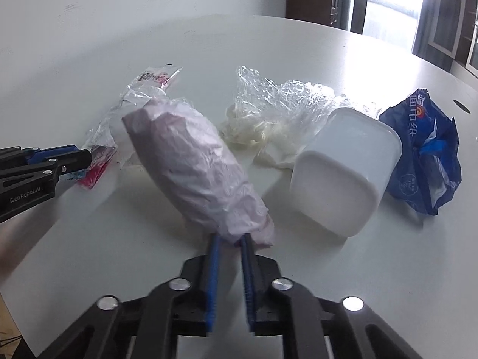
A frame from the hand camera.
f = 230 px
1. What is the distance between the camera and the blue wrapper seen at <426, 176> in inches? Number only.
5.2
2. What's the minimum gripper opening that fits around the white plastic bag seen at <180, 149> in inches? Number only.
1.7
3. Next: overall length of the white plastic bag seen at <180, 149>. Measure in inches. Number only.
3.4
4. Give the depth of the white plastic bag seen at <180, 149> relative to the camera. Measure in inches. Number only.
4.4
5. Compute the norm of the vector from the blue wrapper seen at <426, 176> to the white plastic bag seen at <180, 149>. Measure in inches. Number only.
7.1
